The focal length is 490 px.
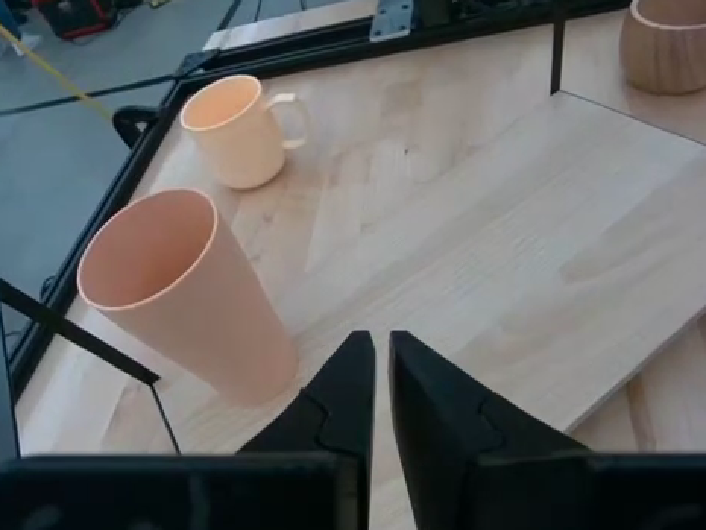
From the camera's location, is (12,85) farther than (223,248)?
Yes

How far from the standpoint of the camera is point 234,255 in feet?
0.813

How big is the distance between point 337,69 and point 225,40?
25.5 centimetres

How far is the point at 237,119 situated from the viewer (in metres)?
0.453

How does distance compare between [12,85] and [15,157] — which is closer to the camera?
[15,157]

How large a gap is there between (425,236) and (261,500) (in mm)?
332

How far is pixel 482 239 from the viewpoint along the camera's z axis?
1.129 ft

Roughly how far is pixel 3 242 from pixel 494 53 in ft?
7.865

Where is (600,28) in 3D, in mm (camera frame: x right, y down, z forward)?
(264, -253, 533)

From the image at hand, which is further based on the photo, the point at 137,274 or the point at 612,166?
the point at 612,166

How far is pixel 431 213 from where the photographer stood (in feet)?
1.222

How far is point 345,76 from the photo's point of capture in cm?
61.7

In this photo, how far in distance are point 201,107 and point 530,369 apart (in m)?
0.399

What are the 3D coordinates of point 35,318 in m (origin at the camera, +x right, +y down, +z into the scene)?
(-0.179, 0.030, 0.269)

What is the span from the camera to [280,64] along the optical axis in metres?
0.653

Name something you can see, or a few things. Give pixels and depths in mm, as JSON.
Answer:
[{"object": "orange mug", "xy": [233, 129], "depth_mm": 459}, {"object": "orange cup", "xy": [189, 296], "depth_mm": 223}]

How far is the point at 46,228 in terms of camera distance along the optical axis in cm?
214.6

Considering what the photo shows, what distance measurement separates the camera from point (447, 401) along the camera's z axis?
72 mm
